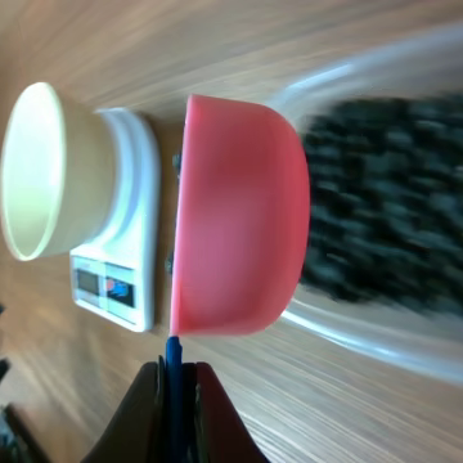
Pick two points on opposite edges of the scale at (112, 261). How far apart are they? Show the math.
True size ≈ 21.7 cm
Edge pixels: (110, 319), (119, 109)
Apparent size = √((119 − 110)² + (319 − 109)²) = 210 px
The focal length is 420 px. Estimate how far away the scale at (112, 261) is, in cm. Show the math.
Depth = focal length × true size ÷ apparent size = 420 × 21.7 ÷ 210 = 43.4 cm
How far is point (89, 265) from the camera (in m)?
0.47
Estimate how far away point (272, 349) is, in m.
0.29
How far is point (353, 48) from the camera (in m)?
0.25
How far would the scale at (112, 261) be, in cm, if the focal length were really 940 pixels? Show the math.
Depth = focal length × true size ÷ apparent size = 940 × 21.7 ÷ 210 = 97.1 cm
